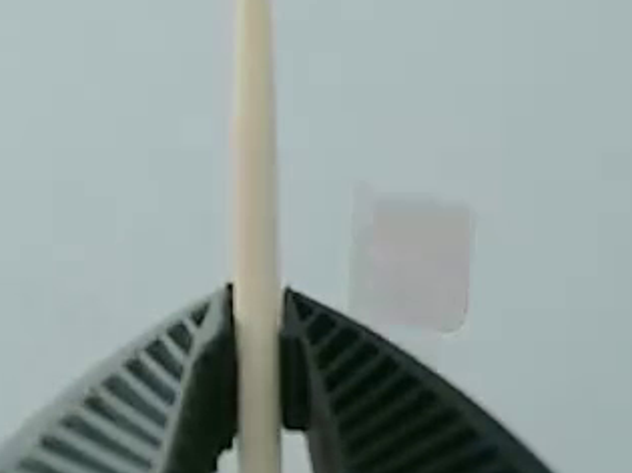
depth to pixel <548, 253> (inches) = 15.8
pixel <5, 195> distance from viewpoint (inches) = 15.2
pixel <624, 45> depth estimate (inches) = 15.4
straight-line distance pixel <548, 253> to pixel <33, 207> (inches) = 8.8
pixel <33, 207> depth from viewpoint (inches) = 15.3
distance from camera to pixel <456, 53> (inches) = 15.3
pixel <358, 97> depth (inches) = 15.2
